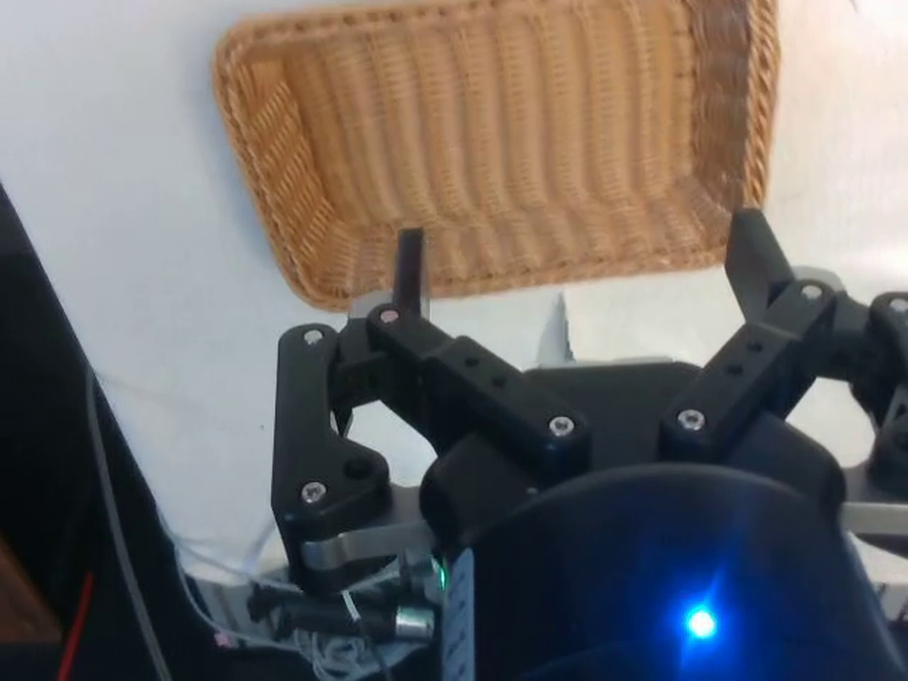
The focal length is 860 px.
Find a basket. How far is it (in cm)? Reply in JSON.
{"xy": [562, 141], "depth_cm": 54.0}
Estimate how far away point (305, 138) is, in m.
0.535
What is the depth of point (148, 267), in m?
0.622
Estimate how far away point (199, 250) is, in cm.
61.1
